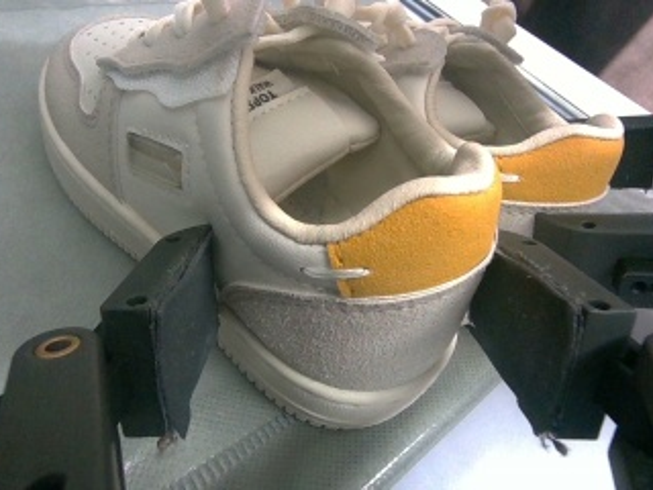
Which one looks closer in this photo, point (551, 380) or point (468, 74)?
point (551, 380)

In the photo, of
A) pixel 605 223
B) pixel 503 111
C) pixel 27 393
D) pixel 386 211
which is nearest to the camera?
pixel 27 393

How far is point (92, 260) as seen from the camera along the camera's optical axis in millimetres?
123

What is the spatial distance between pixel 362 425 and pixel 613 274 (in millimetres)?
66

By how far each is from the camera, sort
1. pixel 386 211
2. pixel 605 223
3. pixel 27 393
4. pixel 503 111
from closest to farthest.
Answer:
pixel 27 393
pixel 386 211
pixel 605 223
pixel 503 111

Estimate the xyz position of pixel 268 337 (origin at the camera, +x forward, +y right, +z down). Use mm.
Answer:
(93, -12, 20)

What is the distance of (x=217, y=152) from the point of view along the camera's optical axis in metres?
0.083

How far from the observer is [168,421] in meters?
0.069

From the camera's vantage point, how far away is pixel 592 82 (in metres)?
0.342

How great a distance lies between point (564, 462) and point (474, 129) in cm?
10.3

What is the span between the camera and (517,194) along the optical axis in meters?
0.113

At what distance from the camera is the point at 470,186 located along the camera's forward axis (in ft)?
0.241

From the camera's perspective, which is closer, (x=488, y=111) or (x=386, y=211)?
(x=386, y=211)

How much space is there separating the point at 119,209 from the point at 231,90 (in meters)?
0.055

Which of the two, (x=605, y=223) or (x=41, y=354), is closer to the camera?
(x=41, y=354)

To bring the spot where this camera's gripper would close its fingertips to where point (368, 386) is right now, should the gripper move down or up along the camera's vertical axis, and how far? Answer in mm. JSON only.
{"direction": "down", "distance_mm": 26}

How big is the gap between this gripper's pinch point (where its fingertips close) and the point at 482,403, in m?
0.065

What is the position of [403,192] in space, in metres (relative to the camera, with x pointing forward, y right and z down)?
(0.073, 0.012, -0.009)

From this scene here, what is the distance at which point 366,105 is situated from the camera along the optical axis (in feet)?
0.375

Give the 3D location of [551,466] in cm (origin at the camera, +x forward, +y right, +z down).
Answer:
(13.1, 6.5, 6.4)

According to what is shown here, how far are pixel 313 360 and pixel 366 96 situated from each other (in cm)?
6.7

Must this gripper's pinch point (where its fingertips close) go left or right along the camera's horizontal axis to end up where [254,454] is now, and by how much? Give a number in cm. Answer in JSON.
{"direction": "left", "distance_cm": 2.2}

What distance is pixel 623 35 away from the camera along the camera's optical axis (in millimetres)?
1013

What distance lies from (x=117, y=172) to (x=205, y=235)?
0.146 feet

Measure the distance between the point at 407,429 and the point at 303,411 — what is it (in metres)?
0.031

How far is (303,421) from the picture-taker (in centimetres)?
11.3

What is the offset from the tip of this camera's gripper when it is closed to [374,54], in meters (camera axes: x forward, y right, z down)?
(0.002, 0.008, -0.056)
